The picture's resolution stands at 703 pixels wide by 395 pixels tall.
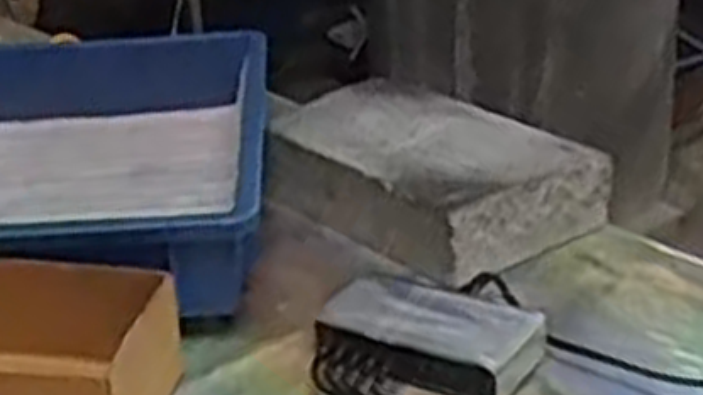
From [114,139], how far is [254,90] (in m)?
0.137

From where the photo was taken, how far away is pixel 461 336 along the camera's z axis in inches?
29.85

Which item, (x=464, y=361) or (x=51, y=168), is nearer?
(x=464, y=361)

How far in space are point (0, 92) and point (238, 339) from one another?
1.339ft

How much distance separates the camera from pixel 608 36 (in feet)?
5.883

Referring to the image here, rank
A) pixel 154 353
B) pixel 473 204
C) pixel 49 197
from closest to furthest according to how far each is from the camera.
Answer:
1. pixel 154 353
2. pixel 473 204
3. pixel 49 197

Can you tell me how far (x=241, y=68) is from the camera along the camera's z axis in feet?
3.541

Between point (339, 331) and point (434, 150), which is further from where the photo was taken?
point (434, 150)

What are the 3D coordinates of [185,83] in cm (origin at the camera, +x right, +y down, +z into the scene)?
(-14.2, -9.7, 109.8)

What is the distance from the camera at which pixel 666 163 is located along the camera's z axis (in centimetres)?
199.3

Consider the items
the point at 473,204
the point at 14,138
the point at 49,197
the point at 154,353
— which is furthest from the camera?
the point at 14,138

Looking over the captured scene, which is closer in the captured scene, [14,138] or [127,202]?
[127,202]

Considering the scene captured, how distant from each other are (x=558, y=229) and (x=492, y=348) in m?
0.182

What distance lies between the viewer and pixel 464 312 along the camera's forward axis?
778mm

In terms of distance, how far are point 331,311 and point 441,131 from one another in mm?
209

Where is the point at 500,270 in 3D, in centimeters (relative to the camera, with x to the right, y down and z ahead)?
(10.0, 4.9, 87.1)

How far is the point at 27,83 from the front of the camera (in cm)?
110.6

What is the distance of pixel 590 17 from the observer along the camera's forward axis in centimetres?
176.1

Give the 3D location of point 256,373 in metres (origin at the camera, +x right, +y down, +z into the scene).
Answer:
(-0.057, 0.105, 0.772)

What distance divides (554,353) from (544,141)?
219 mm

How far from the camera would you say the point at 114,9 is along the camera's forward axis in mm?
2222

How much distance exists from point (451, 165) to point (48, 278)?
299 mm

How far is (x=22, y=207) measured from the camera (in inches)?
36.99
